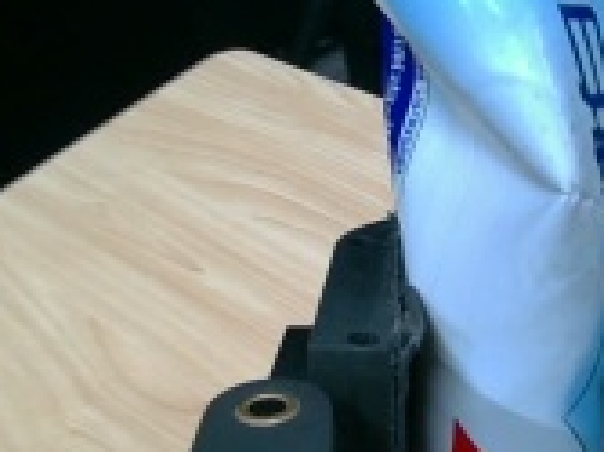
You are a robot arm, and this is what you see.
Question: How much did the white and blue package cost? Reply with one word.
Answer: Unknown

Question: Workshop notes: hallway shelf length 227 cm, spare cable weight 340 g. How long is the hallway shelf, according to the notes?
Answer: The hallway shelf is 227 cm long.

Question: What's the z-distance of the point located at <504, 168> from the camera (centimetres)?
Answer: From where the picture was taken, the point located at <504, 168> is about 7.3 cm away.

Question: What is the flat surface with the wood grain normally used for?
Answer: It's a tabletop, normally used for putting things on or working at.

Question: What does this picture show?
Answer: A black gripper is next to a shiny white and blue package, with a light wood-grain tabletop behind them and a dark background.

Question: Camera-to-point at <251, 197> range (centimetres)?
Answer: The point at <251, 197> is at a depth of 48.1 cm.

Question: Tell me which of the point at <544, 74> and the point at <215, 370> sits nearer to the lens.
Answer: Comparing the point at <544, 74> with the point at <215, 370>, the nearer to the camera is the point at <544, 74>.

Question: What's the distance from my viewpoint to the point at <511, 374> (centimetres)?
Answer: In camera coordinates, the point at <511, 374> has a depth of 7.3 cm.

